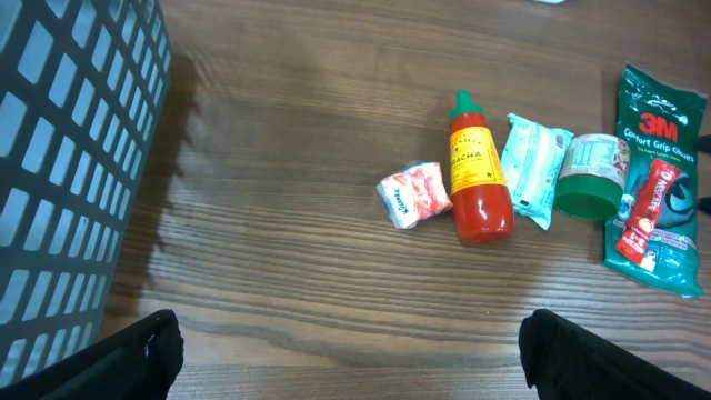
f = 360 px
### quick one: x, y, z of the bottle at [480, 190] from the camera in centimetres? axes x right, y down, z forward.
(12.7, -1.1, 36.9)

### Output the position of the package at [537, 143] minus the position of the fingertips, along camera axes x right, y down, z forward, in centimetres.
(21.6, -10.2, 33.2)

